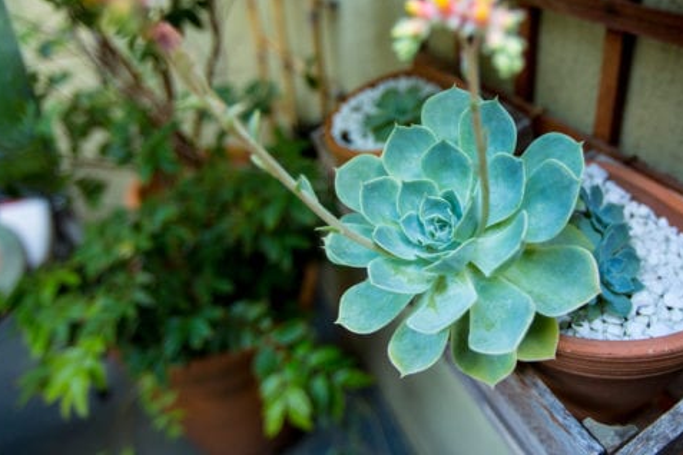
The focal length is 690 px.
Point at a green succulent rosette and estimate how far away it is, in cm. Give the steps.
Pixel: (460, 248)
Endpoints: (443, 93), (488, 382)
Size in the image = sqrt((488 - 443)**2 + (382 - 93)**2) = 292 px
Physical size ~ 19.9 cm
Depth = focal length * physical size / size in the image = 690 * 19.9 / 292 = 47.0 cm
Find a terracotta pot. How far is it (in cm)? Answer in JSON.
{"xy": [652, 358], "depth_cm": 44.7}
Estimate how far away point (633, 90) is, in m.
0.649
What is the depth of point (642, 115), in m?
0.647
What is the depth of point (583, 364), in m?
0.460
